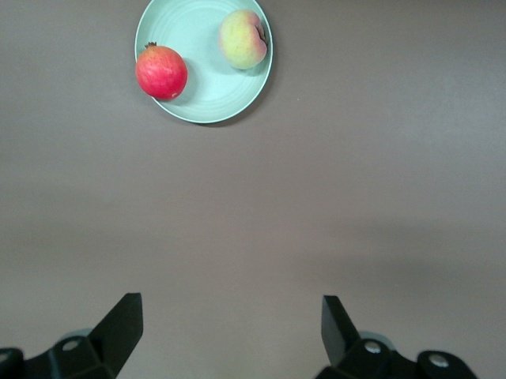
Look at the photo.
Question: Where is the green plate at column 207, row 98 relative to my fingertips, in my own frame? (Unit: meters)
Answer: Go 0.067 metres to the left, 0.175 metres up and 0.384 metres forward.

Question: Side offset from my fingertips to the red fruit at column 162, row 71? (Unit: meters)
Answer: My estimate is 0.124 metres to the left.

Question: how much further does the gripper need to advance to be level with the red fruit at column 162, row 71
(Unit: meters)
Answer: Close to 0.317 metres.

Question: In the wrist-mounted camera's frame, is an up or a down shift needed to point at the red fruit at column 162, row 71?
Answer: That's a move up.

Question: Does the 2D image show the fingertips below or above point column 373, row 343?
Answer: The fingertips appear above point column 373, row 343 in the 2D image.

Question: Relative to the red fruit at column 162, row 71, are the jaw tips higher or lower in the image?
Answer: The jaw tips are lower in the image.

